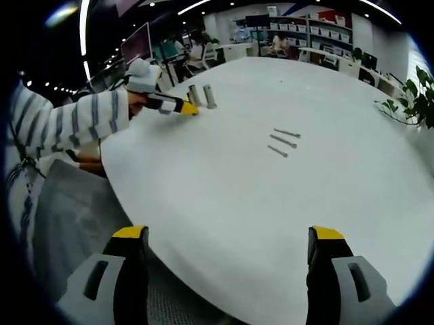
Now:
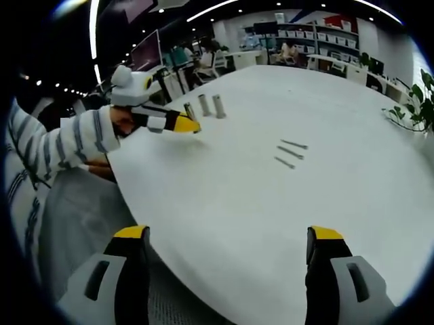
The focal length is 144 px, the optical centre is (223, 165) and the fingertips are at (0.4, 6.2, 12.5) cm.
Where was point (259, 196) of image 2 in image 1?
[253, 185]
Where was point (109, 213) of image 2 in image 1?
[101, 210]
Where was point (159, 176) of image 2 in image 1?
[150, 167]
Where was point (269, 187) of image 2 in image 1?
[263, 177]
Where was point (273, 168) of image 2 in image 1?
[266, 157]
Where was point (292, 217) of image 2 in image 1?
[287, 209]
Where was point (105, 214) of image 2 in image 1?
[97, 211]
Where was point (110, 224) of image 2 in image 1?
[103, 221]
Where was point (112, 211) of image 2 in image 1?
[103, 207]
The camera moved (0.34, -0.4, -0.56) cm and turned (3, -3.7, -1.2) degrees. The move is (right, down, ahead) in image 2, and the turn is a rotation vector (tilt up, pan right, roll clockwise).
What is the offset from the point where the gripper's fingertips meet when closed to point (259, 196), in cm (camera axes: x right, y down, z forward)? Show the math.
Match in image 1: (253, 185)
Lens distortion: small
With the camera's turn undone = (253, 185) rotated by (-3, 3.7, 1.2) degrees = (263, 194)
Disparity in x = 263 − 259 = 4 px, too small to triangulate
Estimated depth ≈ 19.3 cm
Right of the camera = (x − centre x) × depth / focal length = (259 − 223) × 19.3 / 144 = 4.8 cm
Down from the camera = (y − centre y) × depth / focal length = (196 − 165) × 19.3 / 144 = 4.2 cm
Offset = (right, down, depth) − fingertips = (4.8, 4.2, 19.3) − (0.4, 6.2, 12.5) = (4.4, -2.0, 6.8) cm
Between the fingers? no
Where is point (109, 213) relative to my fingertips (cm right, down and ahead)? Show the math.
Match in image 1: (101, 210)
Lens distortion: too large to triangulate
Estimated depth ≈ 19.6 cm
Right of the camera ≈ -21.5 cm
Down from the camera ≈ 9.1 cm
Offset = (right, down, depth) − fingertips = (-21.5, 9.1, 19.6) − (0.4, 6.2, 12.5) = (-21.9, 2.9, 7.1) cm
Between the fingers? no
